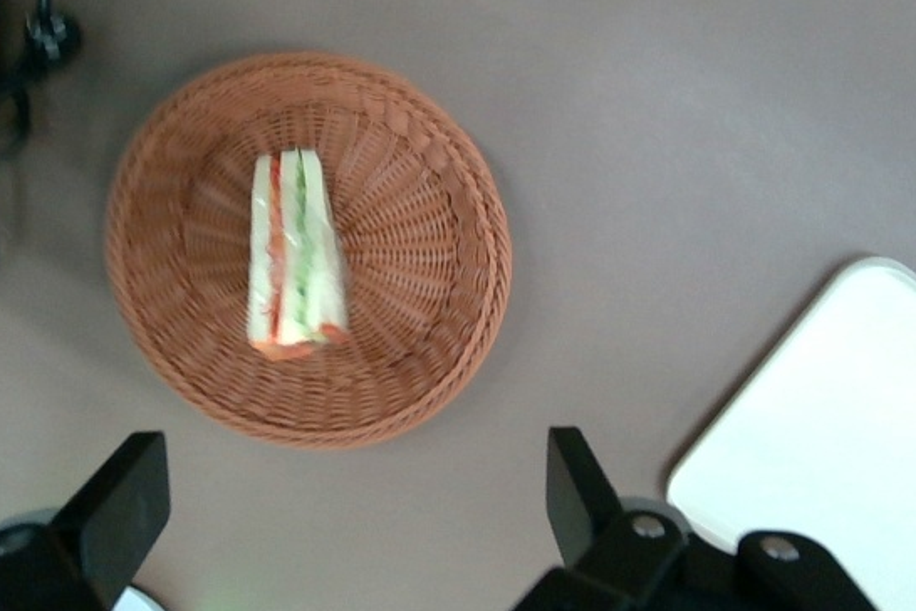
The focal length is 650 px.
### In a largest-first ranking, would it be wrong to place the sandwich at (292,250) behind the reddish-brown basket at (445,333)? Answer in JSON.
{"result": "no"}

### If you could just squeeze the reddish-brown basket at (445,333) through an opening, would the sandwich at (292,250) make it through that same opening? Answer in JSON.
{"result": "yes"}

